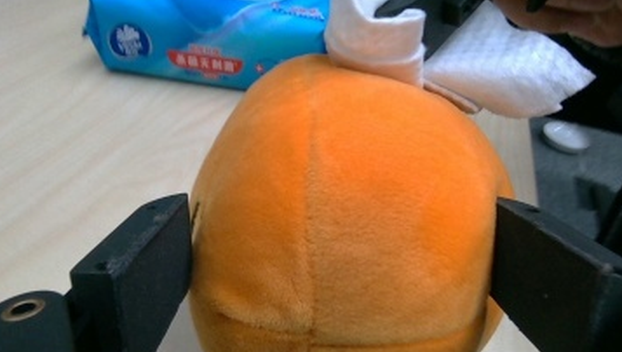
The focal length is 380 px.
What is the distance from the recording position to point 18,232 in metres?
0.198

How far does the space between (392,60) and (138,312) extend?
0.085 metres

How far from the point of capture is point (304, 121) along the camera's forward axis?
0.081 metres

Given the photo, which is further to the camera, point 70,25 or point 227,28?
point 70,25

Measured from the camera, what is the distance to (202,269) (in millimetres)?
85

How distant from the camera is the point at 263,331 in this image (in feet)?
0.241

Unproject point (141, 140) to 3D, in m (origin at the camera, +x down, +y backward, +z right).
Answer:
(-0.025, -0.264, -0.119)

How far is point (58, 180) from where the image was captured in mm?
228

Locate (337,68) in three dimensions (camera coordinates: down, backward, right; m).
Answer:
(-0.026, -0.094, 0.006)

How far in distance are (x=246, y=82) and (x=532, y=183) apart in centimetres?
23.2

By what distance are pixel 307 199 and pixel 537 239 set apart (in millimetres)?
46

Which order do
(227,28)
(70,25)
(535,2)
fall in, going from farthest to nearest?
(70,25) → (227,28) → (535,2)

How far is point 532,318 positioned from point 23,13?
51.2 centimetres

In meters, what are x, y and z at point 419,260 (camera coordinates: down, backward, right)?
(0.017, -0.074, 0.021)

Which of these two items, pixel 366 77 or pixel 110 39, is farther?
pixel 110 39

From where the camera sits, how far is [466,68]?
0.116 meters

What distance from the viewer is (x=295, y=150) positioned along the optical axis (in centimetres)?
7.7

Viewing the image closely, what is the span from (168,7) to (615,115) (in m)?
0.369

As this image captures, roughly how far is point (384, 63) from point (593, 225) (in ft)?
4.627

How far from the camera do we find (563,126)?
1.507 meters

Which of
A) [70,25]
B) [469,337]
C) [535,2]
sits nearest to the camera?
[469,337]

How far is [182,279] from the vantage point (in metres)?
0.082

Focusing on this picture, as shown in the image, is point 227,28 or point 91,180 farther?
point 227,28
